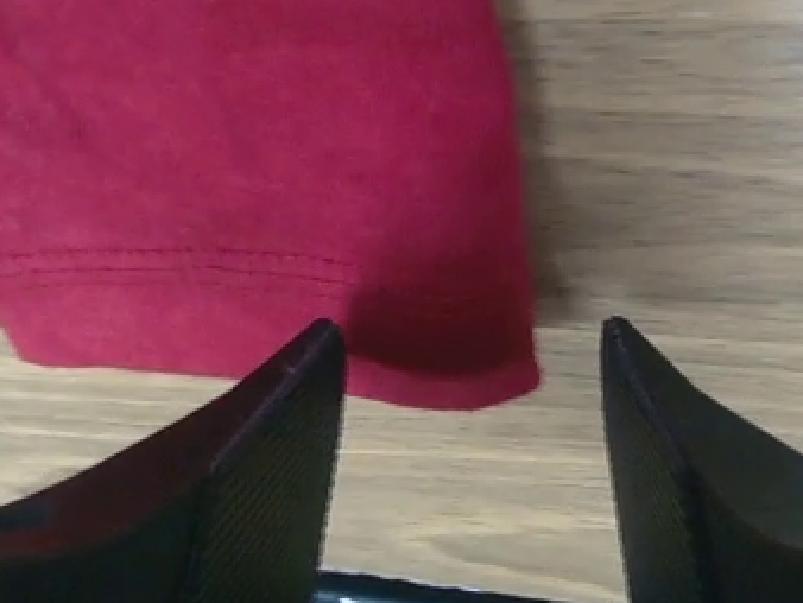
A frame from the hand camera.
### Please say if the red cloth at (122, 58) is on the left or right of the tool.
The answer is left.

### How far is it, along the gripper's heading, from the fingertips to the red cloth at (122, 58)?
The red cloth at (122, 58): 29 mm.

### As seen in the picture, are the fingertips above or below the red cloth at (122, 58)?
The fingertips appear below the red cloth at (122, 58) in the picture.

